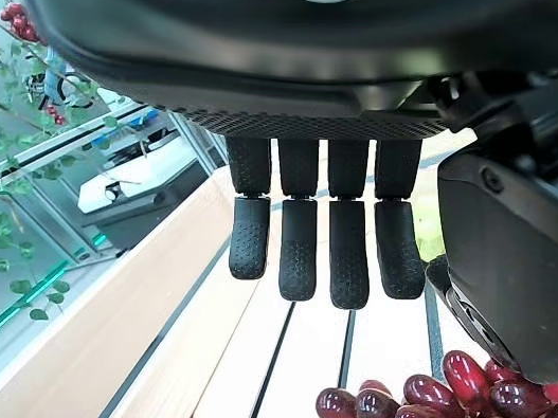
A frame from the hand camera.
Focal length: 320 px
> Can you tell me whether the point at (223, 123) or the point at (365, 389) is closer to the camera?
point at (223, 123)
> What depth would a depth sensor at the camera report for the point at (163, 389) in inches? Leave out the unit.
10.1
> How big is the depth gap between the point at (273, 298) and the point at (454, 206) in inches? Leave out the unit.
10.7
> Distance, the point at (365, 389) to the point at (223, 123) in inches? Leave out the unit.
5.8
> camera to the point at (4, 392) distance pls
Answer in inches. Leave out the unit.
7.6
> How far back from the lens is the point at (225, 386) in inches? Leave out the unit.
11.0
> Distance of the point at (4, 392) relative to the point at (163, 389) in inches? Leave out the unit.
3.9
